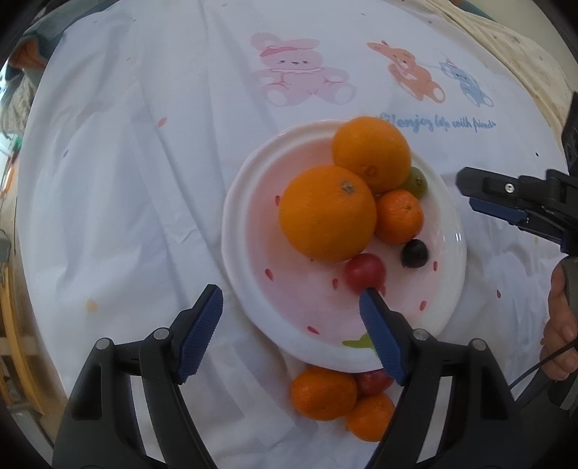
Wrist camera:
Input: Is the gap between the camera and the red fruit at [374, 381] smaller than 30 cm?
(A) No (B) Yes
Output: B
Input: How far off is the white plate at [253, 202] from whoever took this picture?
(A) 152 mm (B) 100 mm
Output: A
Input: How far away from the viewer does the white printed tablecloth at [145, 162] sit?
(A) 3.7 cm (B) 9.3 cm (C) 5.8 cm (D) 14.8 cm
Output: D
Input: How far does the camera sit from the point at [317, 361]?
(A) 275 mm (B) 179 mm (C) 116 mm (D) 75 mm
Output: C
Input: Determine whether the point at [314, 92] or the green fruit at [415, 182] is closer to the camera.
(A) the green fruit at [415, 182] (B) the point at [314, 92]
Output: A
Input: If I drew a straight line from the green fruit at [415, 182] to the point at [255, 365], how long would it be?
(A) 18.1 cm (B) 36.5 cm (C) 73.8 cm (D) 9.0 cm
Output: A
